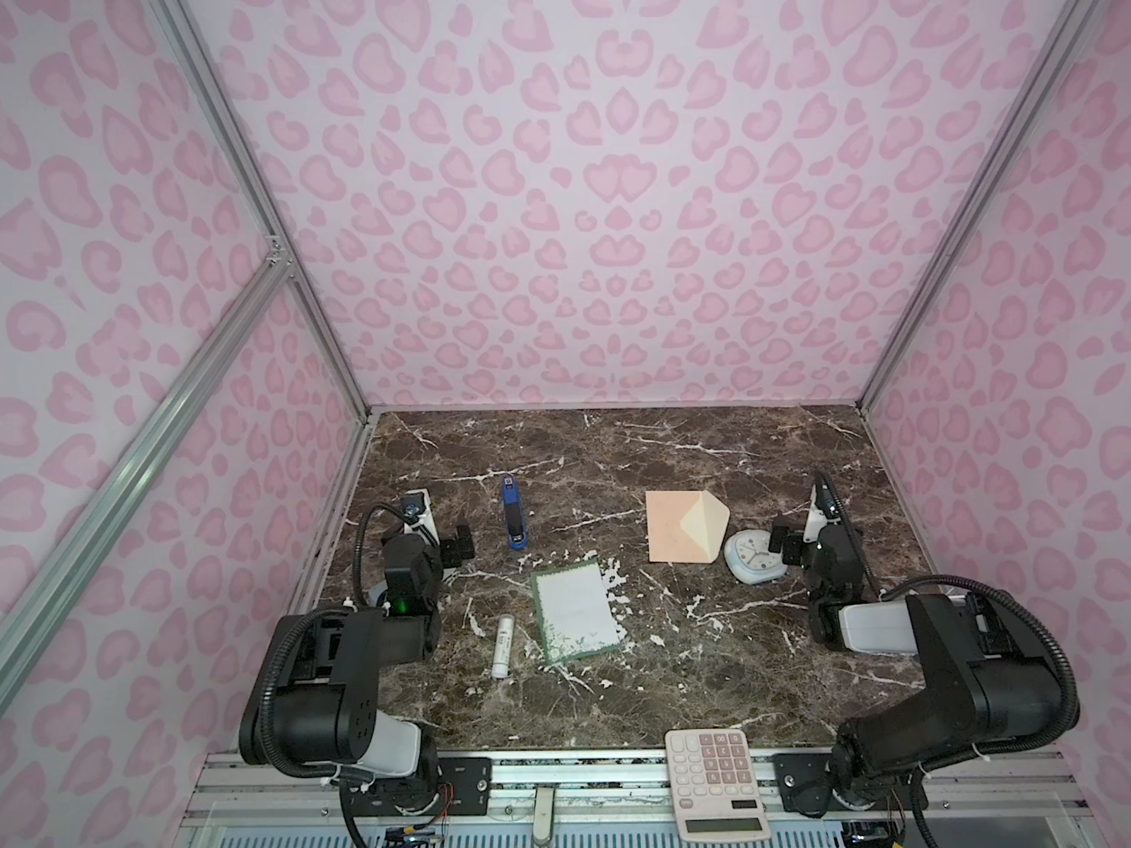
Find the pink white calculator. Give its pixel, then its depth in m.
(715, 789), 0.725 m
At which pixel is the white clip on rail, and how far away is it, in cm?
(545, 796), 71.5 cm
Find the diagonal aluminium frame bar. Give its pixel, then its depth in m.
(50, 578), 0.534 m
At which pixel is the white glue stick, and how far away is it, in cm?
(502, 655), 84.9 cm
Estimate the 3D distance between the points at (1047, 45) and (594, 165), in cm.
65.3
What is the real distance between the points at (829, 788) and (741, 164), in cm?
96.0
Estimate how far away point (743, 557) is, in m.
0.952
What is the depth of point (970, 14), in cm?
72.4
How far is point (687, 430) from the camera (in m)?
1.185
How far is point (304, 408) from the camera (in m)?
1.057
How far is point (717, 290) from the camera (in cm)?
104.5
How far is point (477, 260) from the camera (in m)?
0.993
